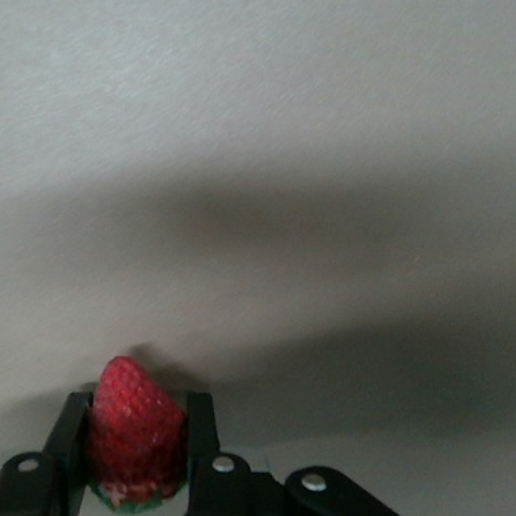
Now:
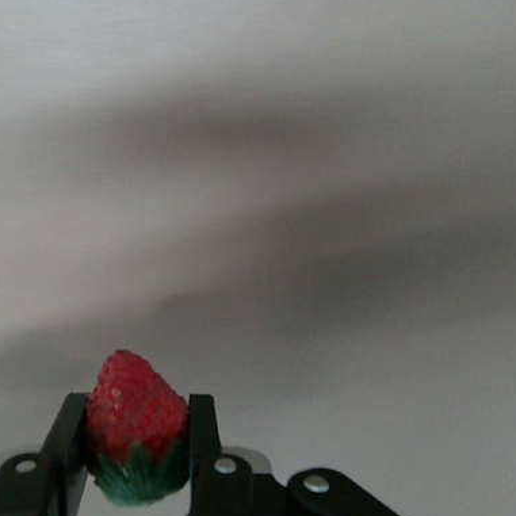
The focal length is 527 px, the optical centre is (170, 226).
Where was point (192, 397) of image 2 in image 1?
on the gripper
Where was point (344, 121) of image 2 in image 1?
[254, 214]
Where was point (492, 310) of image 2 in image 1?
[462, 464]
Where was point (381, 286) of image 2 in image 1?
[312, 424]
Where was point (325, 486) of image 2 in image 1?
on the gripper
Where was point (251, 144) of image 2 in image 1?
[140, 239]
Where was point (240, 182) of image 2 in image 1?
[129, 284]
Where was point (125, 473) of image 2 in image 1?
moved
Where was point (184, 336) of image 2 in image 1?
hidden
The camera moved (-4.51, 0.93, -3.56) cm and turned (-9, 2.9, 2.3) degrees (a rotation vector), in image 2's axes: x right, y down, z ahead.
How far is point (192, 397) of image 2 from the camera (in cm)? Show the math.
Match in image 1: it moves with the camera, so can't triangulate
Depth ≈ 16.0 cm
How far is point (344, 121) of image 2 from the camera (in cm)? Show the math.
Match in image 1: (254, 214)
Lens distortion: small
With the camera's turn undone = (254, 214) rotated by (9, -2.9, -2.3) degrees = (226, 128)
Parallax in x = 226 − 344 = -118 px
Pixels from centre = 226 − 170 = 56 px
Depth = (focal length × move right − pixels from centre × move ahead) / parallax = (527 × (-4.51) − 56 × (-3.56)) / (-118) = (-2376.77 − (-199.36)) / (-118) = -2177.41 / (-118) = 18.5 cm
